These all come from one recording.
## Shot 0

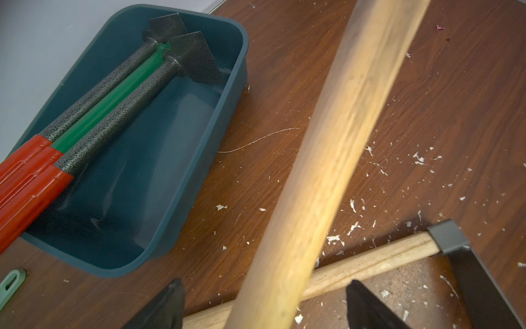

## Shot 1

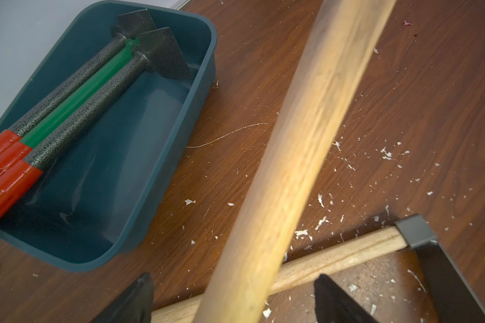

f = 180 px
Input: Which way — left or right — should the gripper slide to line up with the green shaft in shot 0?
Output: left
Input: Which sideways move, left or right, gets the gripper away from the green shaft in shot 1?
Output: right
